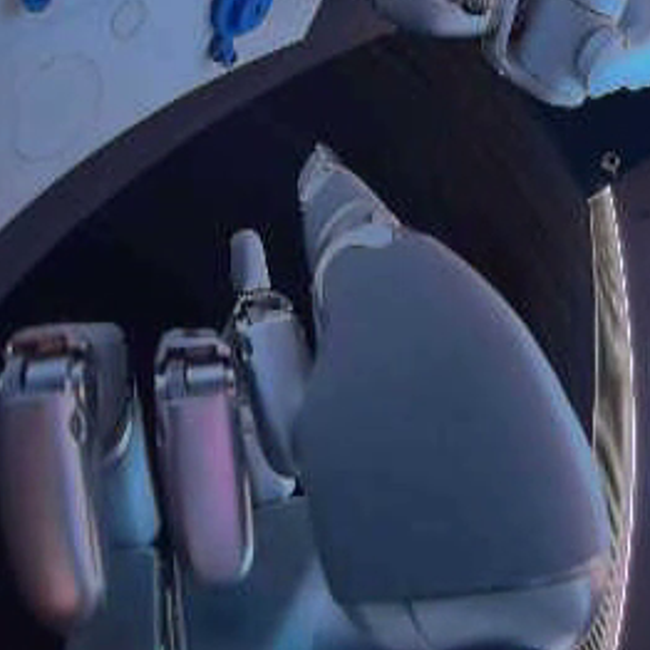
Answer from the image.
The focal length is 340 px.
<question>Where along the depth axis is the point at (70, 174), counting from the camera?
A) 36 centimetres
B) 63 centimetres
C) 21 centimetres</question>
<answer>C) 21 centimetres</answer>
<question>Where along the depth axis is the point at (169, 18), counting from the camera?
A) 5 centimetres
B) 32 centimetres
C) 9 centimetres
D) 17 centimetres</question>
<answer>D) 17 centimetres</answer>
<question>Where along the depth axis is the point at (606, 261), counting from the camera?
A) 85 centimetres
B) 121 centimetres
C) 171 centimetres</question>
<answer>C) 171 centimetres</answer>
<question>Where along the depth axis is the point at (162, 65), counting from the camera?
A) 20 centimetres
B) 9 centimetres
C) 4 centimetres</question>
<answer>A) 20 centimetres</answer>
